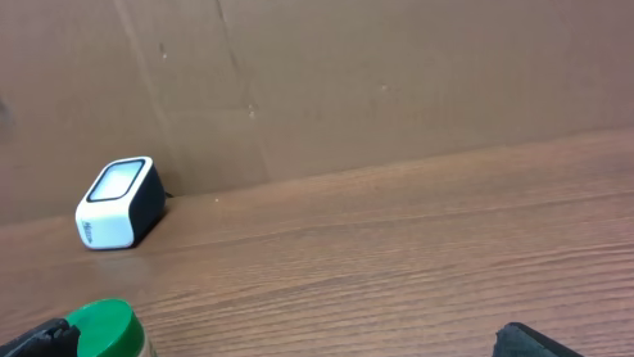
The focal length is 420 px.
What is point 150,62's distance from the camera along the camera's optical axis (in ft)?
1.966

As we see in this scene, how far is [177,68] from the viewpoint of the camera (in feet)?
1.966

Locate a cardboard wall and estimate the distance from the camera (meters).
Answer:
(403, 50), 0.564 meters

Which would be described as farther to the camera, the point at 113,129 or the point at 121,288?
the point at 113,129

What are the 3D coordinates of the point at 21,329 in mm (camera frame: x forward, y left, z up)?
(435, 326, -166)

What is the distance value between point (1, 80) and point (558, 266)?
2.607 ft

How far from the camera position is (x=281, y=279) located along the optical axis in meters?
0.425

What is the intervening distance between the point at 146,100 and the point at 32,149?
0.245 meters

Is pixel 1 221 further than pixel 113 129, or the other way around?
pixel 1 221

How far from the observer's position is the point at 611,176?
0.477 m

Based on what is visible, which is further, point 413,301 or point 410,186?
point 410,186

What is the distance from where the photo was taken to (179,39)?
581 millimetres

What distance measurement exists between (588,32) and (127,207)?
0.627m

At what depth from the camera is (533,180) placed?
1.659ft

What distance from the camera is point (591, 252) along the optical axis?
0.373 m

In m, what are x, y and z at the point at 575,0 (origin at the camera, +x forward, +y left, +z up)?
(0.523, -0.313, 0.216)

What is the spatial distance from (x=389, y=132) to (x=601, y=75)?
10.92 inches

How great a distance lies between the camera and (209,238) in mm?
537
